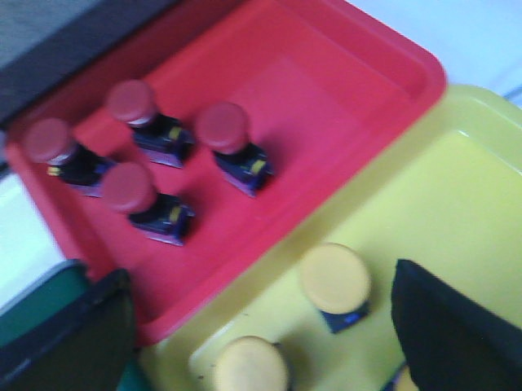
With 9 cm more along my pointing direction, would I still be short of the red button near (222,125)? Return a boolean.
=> True
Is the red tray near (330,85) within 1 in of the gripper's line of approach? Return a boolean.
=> False
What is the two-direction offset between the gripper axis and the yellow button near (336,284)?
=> Right 0.038 m and down 0.054 m
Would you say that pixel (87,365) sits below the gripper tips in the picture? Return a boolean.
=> True
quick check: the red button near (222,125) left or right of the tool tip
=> Left
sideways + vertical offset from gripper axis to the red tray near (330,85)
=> Right 0.061 m and up 0.029 m
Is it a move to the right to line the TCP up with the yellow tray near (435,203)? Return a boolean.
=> True
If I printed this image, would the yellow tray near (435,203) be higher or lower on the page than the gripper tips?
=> Higher
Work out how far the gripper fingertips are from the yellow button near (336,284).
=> About 0.109 m
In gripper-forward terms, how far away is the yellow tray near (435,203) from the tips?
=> About 0.180 m
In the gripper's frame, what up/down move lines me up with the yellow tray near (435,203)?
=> Down 0.046 m
